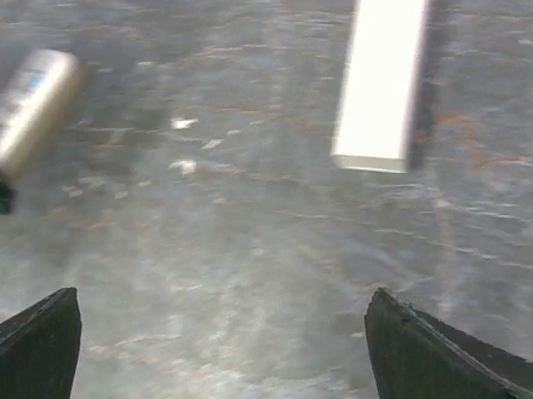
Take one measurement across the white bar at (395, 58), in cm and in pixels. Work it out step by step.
Physical span ≈ 3.1 cm
Edges: (349, 51), (421, 62)
Span in the image = sqrt((421 - 349)^2 + (62 - 51)^2) = 73 px
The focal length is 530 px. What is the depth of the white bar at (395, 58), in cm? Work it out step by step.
Depth = focal length * physical span / span in the image = 530 * 3.1 / 73 = 22.5 cm
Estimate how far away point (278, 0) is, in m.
0.27
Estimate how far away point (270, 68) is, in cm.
27.0
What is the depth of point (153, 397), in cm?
26.8
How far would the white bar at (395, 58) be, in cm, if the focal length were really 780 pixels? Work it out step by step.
Depth = focal length * physical span / span in the image = 780 * 3.1 / 73 = 33.1 cm
